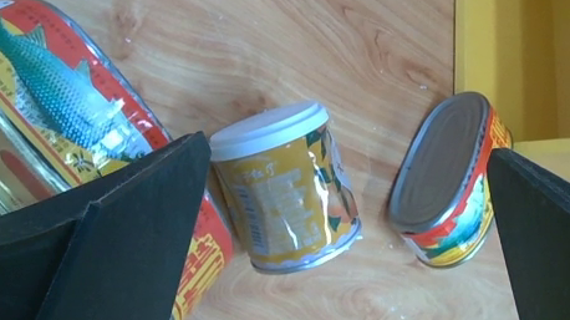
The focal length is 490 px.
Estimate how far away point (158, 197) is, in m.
0.11
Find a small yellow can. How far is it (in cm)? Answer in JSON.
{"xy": [281, 186], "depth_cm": 23.6}
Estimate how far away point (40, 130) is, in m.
0.16
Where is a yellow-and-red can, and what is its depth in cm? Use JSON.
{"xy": [447, 182], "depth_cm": 35.4}
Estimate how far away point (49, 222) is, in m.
0.08
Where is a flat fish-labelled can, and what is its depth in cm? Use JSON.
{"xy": [44, 95], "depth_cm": 16.1}
